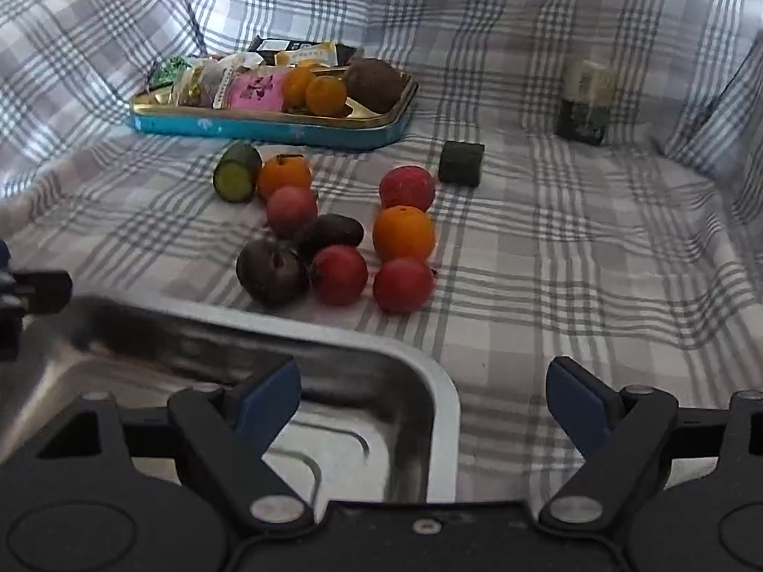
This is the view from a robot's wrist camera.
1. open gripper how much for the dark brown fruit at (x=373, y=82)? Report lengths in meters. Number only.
0.062
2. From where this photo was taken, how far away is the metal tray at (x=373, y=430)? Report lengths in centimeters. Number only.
24.5
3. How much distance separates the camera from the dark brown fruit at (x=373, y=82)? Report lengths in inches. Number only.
19.4
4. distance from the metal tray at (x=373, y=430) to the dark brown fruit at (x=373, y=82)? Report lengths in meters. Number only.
0.355
